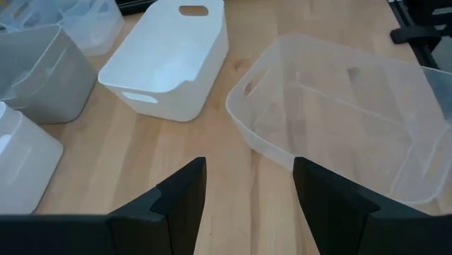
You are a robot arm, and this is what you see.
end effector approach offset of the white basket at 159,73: 332 millimetres.
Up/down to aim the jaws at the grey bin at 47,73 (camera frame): Up.
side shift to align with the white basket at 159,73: 138 millimetres left.
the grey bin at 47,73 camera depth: 345 millimetres.
